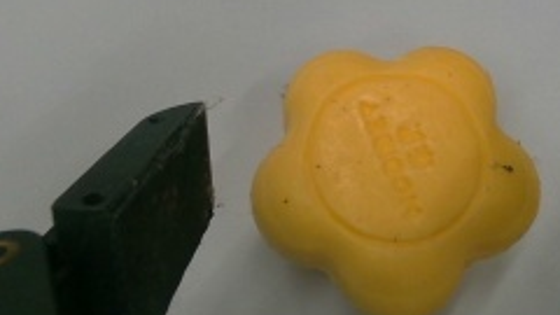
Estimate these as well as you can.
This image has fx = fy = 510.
(1) Do you know how wide the yellow flower-shaped soap bar seen at 395,183 is?
Solution: 60 millimetres
(2) I'd like the distance from the camera to the yellow flower-shaped soap bar seen at 395,183.
Solution: 107 millimetres
